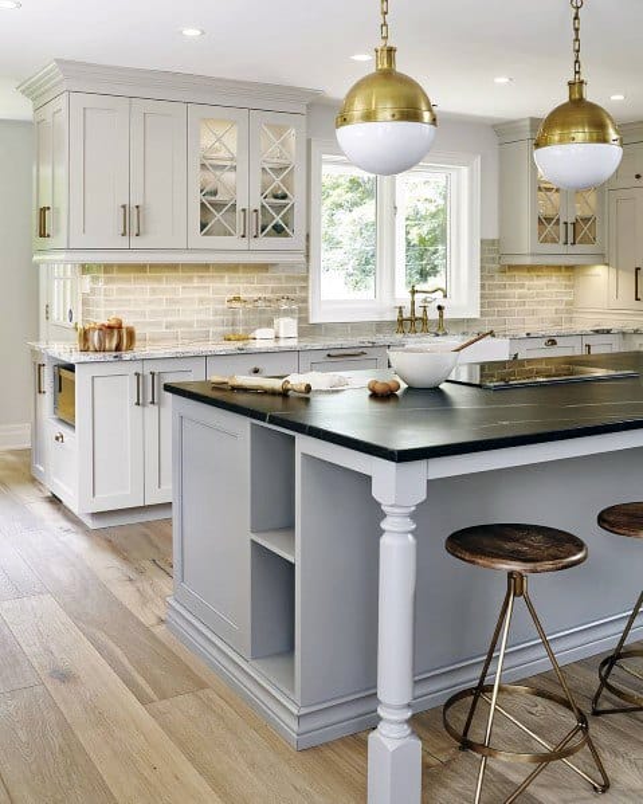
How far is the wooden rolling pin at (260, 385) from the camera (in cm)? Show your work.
Opposite edges: (209, 381), (311, 388)
True span ≈ 34.8 cm
Span in the image = sqrt((311 - 209)^2 + (388 - 381)^2) = 102 px
Focal length ≈ 960 px
Depth = focal length * true span / span in the image = 960 * 34.8 / 102 = 327.5 cm
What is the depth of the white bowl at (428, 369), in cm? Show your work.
Opposite edges: (389, 360), (459, 355)
True span ≈ 24.7 cm
Span in the image = sqrt((459 - 389)^2 + (360 - 355)^2) = 70 px
Depth = focal length * true span / span in the image = 960 * 24.7 / 70 = 338.7 cm
